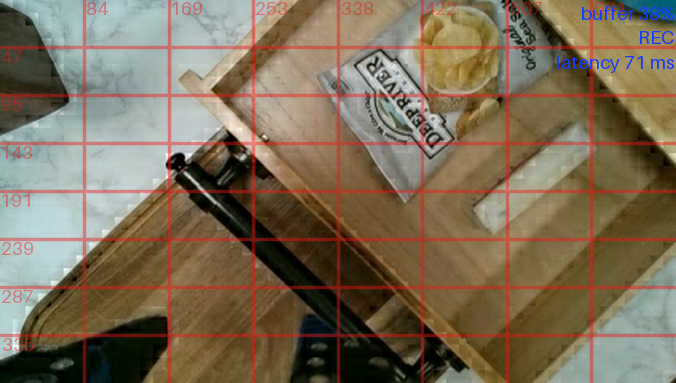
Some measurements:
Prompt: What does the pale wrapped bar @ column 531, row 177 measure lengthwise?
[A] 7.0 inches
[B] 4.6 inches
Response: B

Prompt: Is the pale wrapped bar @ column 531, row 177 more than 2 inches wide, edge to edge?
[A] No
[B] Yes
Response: A

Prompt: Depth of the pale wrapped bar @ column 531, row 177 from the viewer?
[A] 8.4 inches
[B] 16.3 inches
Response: B

